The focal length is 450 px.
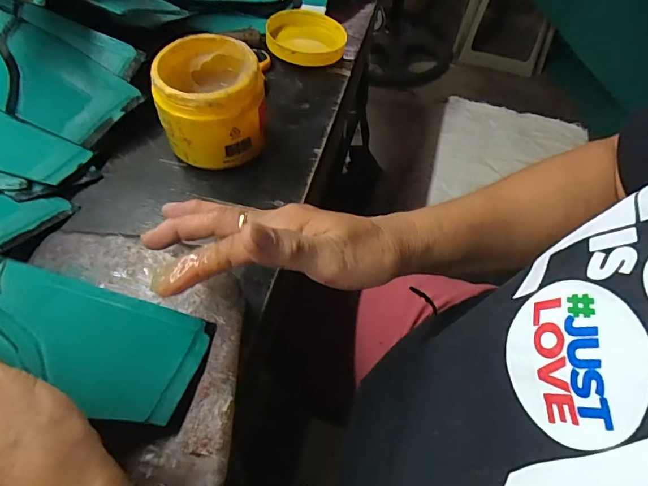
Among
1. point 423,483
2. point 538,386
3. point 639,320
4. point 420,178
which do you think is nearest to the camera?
point 639,320

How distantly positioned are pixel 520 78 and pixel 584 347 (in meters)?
1.71

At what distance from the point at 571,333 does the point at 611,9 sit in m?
1.96

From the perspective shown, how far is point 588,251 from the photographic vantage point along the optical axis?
20.7cm

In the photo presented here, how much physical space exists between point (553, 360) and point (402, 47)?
1.74 metres

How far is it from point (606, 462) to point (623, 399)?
0.083 feet

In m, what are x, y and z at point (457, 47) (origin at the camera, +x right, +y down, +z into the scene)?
(0.520, -0.763, 1.770)

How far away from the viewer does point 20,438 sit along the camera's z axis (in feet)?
0.65

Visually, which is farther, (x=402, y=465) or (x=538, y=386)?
(x=402, y=465)

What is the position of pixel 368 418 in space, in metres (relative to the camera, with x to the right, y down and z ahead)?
(0.039, 0.151, 0.390)

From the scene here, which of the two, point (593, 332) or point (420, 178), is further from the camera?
point (420, 178)

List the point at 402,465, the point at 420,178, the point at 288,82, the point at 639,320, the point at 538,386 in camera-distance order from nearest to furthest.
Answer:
the point at 639,320
the point at 538,386
the point at 402,465
the point at 288,82
the point at 420,178

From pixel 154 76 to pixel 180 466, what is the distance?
0.29m

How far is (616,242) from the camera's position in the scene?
0.20m

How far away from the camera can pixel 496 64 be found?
5.529 ft

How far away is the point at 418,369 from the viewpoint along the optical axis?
30.5 cm

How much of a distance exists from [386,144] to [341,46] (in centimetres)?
111.5

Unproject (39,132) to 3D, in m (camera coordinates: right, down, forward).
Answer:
(-0.255, -0.099, 0.406)

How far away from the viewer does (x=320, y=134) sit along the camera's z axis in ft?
1.51

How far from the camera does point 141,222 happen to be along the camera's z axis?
0.39 metres

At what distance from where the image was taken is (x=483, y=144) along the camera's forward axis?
77.5 cm

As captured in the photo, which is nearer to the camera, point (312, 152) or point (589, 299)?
point (589, 299)

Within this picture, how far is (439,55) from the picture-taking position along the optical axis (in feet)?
5.75
